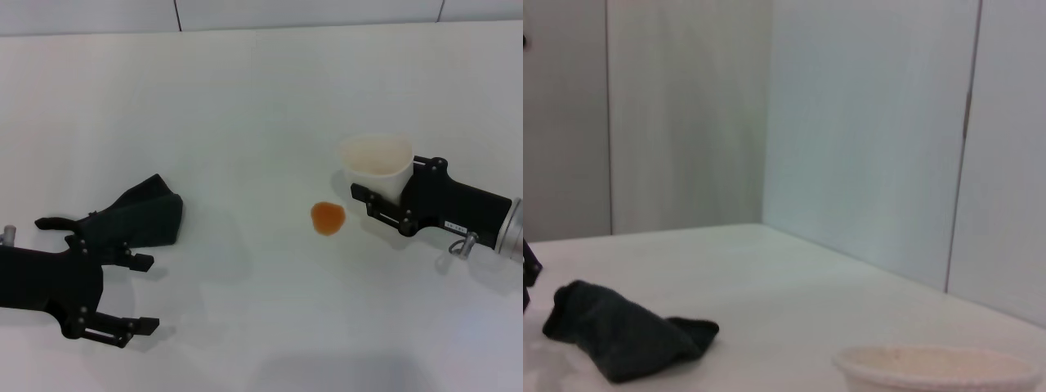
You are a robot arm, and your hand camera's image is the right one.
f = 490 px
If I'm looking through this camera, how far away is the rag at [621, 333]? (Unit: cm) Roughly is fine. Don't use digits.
Thirty-four centimetres

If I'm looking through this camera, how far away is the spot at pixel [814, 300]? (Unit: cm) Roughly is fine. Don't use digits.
Fifty-two centimetres

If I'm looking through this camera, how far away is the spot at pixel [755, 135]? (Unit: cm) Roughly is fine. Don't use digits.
Ninety-three centimetres

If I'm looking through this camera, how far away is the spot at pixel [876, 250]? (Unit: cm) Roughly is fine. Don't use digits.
Sixty-two centimetres

